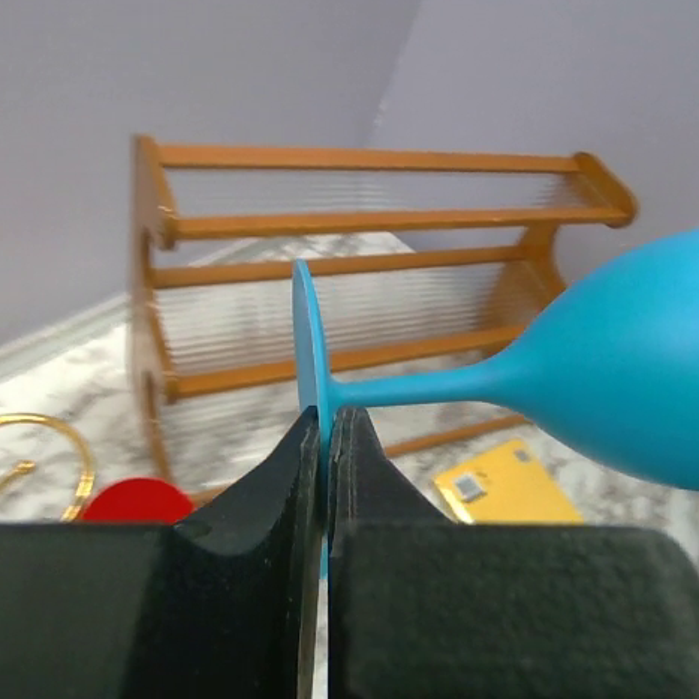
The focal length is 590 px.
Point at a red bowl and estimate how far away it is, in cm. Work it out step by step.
Pixel: (148, 500)
Edges: (92, 500), (190, 500)
Apparent span = 190 − 92 = 98 px
Physical span ≈ 6.5 cm
Distance = focal length × physical span ÷ apparent span = 590 × 6.5 ÷ 98 = 39.1 cm
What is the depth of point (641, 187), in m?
0.746
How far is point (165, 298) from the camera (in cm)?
73.8
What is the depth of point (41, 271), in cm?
61.5
